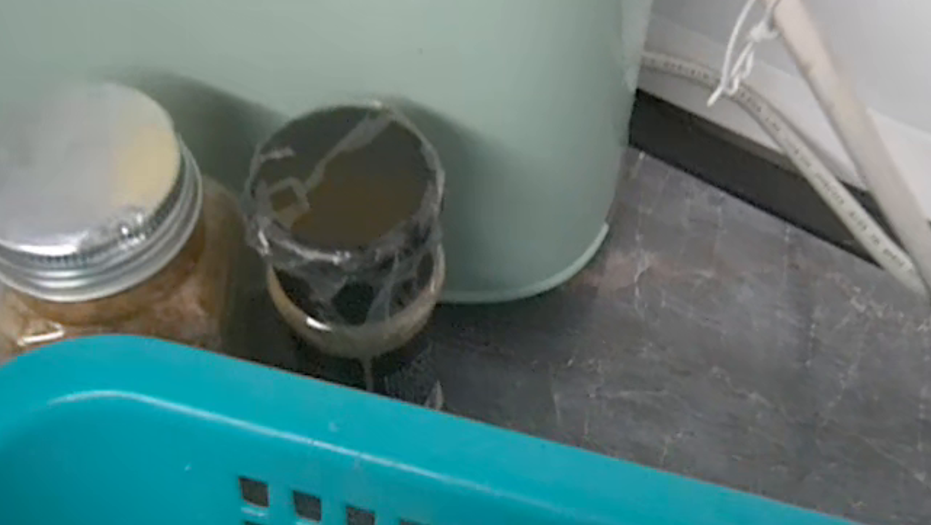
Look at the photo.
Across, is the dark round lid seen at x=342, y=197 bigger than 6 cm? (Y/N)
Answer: N
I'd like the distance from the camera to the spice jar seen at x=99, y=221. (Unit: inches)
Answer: Around 7.2 in.
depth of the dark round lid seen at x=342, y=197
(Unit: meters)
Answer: I'd say 0.201 m.
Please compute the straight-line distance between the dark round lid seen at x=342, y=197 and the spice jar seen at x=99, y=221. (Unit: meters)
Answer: Roughly 0.046 m in a straight line.
